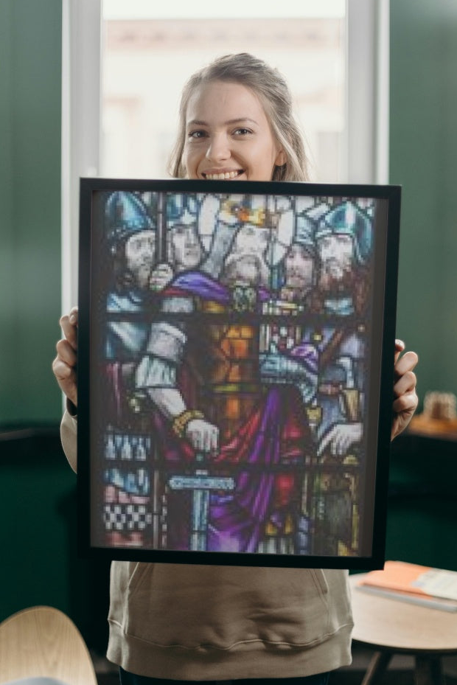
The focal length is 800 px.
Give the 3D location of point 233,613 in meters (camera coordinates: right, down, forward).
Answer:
(0.01, 0.34, 1.02)

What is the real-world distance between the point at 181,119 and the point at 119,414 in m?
0.50

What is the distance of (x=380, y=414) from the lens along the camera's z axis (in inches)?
35.3

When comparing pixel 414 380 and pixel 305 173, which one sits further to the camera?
pixel 305 173

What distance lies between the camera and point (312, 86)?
2564 millimetres

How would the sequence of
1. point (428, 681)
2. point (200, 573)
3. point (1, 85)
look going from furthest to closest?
point (1, 85), point (428, 681), point (200, 573)

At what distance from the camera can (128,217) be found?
88cm

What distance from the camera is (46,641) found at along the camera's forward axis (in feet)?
3.17

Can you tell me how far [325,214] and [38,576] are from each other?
1998 mm

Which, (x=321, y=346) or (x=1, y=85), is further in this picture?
(x=1, y=85)

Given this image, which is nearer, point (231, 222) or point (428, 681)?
point (231, 222)

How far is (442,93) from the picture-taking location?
251cm

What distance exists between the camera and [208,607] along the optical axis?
1.02 meters

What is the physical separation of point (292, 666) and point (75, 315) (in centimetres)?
52

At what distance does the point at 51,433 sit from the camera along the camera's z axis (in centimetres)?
246

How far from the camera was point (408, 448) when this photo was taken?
2439mm

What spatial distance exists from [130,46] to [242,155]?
166cm

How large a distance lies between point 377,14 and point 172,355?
1991 millimetres

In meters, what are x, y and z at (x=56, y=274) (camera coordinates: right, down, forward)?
(-0.54, -0.21, 2.51)

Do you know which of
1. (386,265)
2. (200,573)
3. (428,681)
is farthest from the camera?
(428,681)

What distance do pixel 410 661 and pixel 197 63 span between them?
6.60 ft

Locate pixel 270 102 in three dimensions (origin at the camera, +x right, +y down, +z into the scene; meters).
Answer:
(0.06, -0.34, 1.13)

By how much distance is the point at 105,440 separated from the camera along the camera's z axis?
92 cm
